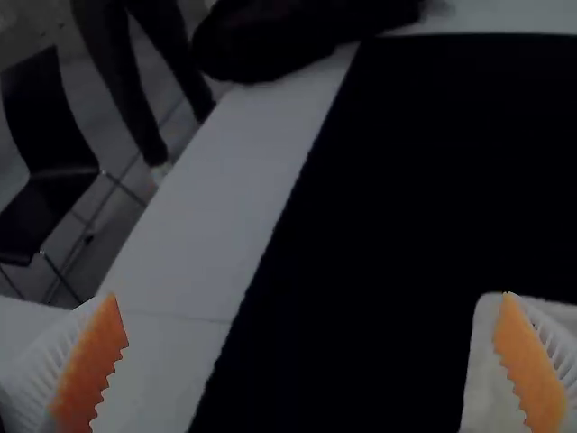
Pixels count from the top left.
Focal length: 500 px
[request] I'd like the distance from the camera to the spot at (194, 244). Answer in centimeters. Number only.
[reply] 52.5
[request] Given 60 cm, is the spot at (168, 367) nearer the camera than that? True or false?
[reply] true
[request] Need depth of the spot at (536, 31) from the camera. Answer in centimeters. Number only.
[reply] 68.1
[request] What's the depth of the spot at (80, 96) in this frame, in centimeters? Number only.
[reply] 335.0
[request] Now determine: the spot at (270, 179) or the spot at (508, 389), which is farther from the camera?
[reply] spot at (270, 179)
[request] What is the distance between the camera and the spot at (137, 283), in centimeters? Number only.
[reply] 50.5
